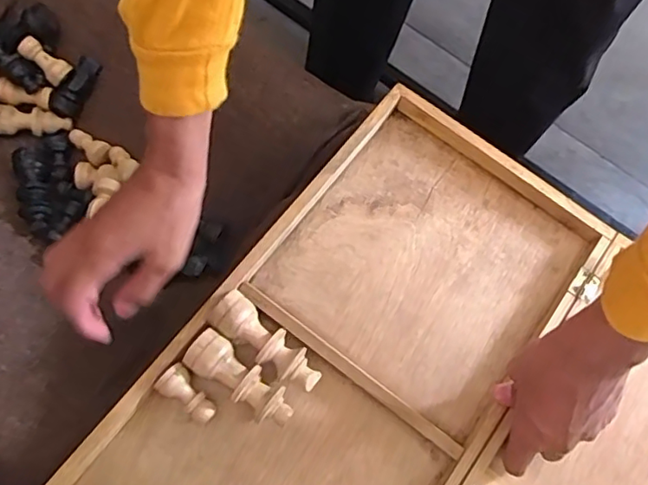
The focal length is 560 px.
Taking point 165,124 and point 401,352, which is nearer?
point 165,124

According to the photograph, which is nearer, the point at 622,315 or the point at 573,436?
the point at 622,315

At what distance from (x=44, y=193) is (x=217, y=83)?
0.33 metres

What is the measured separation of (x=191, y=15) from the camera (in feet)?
1.05

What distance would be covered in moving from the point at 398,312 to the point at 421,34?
2.609ft

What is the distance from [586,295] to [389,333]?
0.18m

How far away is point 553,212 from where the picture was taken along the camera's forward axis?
0.54 metres

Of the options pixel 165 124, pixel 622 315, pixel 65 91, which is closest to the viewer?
pixel 622 315

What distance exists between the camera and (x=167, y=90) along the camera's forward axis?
0.35 meters

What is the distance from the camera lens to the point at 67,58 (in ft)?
2.13

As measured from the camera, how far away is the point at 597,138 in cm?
105.0

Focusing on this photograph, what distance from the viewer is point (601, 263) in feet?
1.64

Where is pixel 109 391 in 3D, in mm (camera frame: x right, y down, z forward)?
(-189, 132, 494)

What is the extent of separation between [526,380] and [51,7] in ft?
2.10

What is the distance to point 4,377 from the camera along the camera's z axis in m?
0.47

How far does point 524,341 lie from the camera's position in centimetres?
48.9

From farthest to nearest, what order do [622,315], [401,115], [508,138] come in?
[508,138] → [401,115] → [622,315]

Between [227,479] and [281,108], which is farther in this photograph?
[281,108]

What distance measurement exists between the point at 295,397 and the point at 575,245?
294 millimetres

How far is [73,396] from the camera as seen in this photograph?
0.48 meters

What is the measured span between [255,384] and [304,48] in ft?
2.06

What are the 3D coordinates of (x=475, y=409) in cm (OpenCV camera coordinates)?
(12.7, 14.0, 47.0)

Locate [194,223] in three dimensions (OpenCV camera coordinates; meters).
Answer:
(-0.095, -0.014, 0.412)
